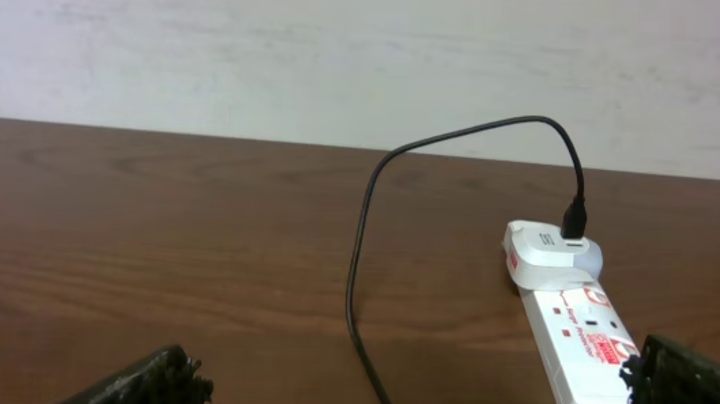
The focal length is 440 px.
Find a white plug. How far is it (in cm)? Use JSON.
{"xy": [585, 343], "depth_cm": 30.2}
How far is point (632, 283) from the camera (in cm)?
41.1
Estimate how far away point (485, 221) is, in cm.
47.9
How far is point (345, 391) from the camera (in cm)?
28.3
